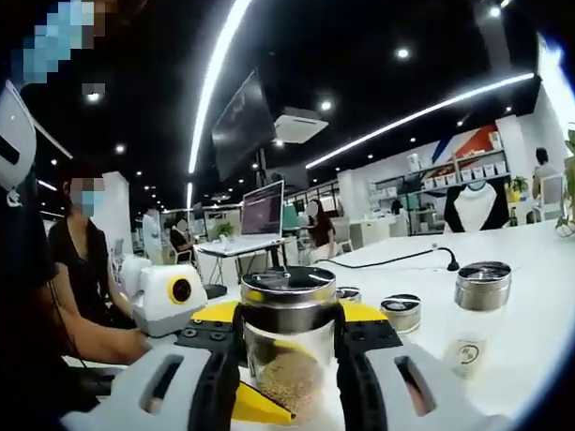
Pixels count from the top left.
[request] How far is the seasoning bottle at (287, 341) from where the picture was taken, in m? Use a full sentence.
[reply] Along the camera's viewing axis, the seasoning bottle at (287, 341) is 0.082 m out.
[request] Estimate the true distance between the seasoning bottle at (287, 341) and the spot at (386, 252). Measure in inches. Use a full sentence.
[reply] From the seasoning bottle at (287, 341) to the spot at (386, 252) it is 31.3 in.
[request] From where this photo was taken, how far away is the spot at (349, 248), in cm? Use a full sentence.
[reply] The spot at (349, 248) is at a depth of 254.5 cm.
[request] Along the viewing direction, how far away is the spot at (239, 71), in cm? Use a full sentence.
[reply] The spot at (239, 71) lies at roughly 203.2 cm from the camera.
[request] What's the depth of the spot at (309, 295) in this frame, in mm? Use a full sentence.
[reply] In camera coordinates, the spot at (309, 295) has a depth of 86 mm.
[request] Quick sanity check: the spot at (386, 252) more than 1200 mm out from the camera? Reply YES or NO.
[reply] NO.
